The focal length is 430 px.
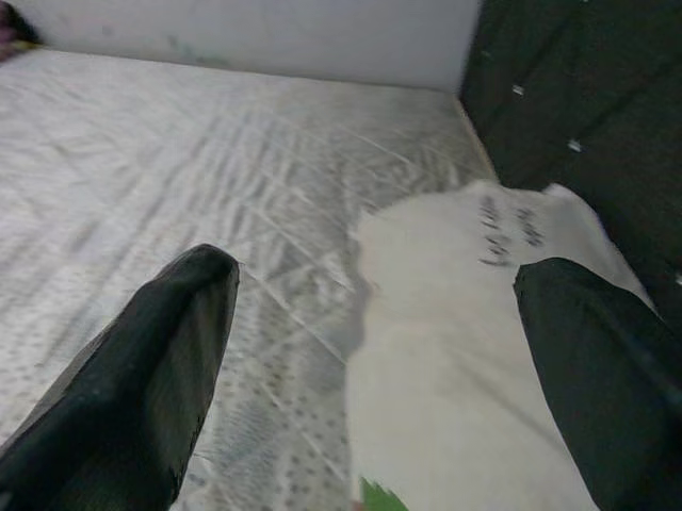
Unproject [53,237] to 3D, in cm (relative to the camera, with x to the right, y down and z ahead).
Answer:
(-43.9, -2.1, 66.2)

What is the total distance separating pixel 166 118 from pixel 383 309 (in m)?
0.789

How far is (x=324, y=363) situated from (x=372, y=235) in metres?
0.186

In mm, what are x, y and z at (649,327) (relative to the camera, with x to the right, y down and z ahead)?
(50, 12, 71)

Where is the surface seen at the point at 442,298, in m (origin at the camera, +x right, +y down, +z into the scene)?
(0.096, 0.045, 0.412)

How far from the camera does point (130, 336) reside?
0.064 meters

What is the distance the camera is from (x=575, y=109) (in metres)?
0.655

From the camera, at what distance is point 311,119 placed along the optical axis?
106.6 cm

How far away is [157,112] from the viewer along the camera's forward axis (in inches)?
40.12

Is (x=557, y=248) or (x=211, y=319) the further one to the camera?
(x=557, y=248)

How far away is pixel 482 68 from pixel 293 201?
634 millimetres

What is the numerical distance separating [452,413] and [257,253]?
41.8cm

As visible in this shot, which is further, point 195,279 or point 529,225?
point 529,225

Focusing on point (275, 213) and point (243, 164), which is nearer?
point (275, 213)

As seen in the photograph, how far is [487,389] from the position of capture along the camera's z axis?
0.341 metres

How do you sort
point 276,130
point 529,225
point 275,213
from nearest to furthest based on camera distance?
1. point 529,225
2. point 275,213
3. point 276,130

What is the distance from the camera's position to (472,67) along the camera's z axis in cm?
115.3

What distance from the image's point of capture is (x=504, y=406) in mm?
329

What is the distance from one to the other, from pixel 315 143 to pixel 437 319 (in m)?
0.666

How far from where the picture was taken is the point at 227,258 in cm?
9.7

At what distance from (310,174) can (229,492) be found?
1.962ft

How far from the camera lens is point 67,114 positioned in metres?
0.971

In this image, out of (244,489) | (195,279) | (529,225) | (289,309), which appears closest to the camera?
(195,279)
